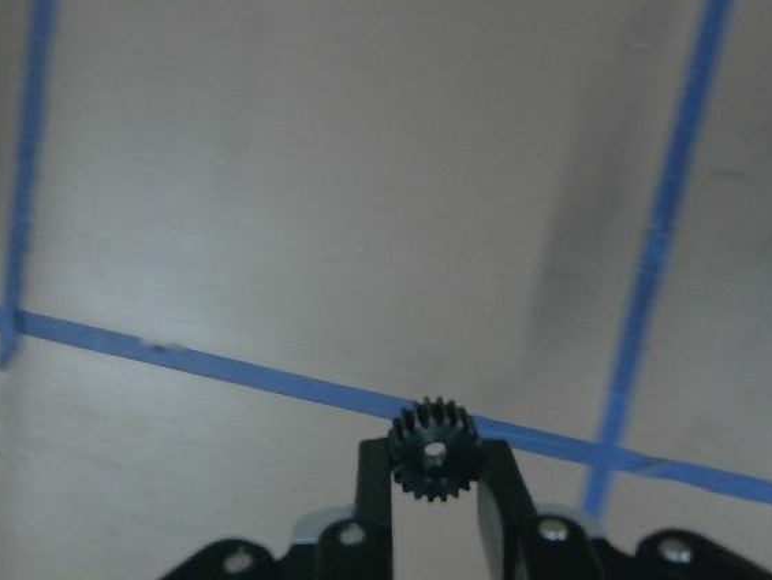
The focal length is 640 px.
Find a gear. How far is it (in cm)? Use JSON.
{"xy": [436, 456], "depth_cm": 15.5}
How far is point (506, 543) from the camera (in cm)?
12.0
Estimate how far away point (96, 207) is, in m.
0.247
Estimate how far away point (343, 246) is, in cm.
24.4
